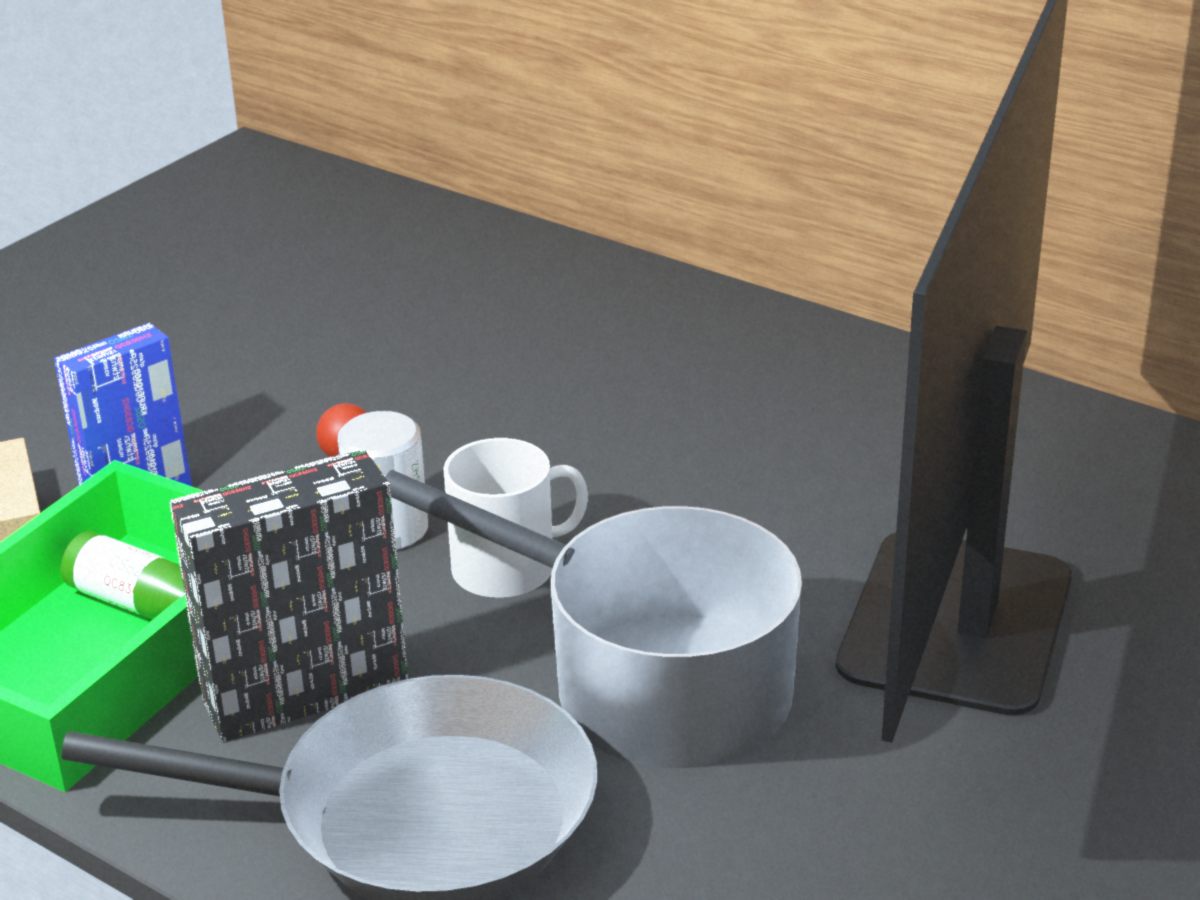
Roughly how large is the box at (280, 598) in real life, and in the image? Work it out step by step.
Physical size ≈ 16.8 cm
Endpoints: (190, 623), (397, 567)
Size in pixels = √((397 − 190)² + (623 − 567)²) = 214 px
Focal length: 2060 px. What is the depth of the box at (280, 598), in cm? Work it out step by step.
Depth = focal length × physical size / size in pixels = 2060 × 16.8 / 214 = 161.7 cm
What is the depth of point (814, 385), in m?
2.106
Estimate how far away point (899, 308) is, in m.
2.187
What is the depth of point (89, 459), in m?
1.876
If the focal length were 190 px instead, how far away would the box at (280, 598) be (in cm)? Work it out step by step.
Depth = focal length × physical size / size in pixels = 190 × 16.8 / 214 = 14.9 cm
